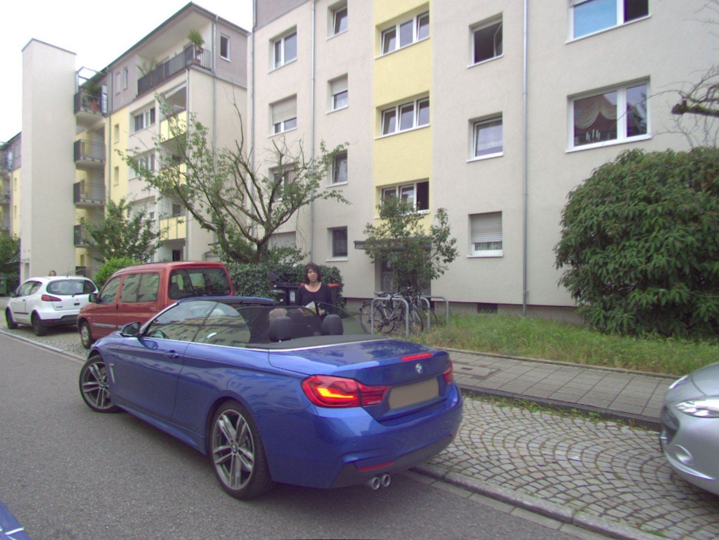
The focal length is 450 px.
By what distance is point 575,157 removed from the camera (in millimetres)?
11685

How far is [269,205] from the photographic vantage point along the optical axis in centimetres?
1545

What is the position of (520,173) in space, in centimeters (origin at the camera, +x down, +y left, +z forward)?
(-257, -436, 1249)

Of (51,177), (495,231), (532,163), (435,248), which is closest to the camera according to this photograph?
(435,248)

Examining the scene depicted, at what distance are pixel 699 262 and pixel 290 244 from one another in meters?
13.8

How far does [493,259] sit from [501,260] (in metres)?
0.25

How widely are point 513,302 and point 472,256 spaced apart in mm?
1713

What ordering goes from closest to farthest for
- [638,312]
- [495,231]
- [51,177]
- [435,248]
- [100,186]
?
[638,312] → [435,248] → [495,231] → [51,177] → [100,186]

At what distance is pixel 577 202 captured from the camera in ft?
31.2

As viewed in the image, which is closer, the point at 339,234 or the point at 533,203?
the point at 533,203

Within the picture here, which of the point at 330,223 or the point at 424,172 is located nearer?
the point at 424,172

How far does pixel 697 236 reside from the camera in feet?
23.8

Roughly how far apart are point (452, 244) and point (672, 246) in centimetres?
487

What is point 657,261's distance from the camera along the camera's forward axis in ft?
25.4

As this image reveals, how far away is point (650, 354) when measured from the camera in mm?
6572

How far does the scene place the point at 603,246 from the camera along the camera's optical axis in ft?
33.9

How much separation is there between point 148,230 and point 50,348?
17.8 metres

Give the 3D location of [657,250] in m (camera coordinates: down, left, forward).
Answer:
(-0.31, -4.87, 7.66)

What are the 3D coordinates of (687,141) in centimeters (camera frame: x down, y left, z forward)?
(-274, -721, 1031)

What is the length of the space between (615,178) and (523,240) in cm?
383

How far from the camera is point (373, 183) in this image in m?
15.6

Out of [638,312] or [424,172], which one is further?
[424,172]

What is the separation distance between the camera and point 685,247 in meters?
7.28
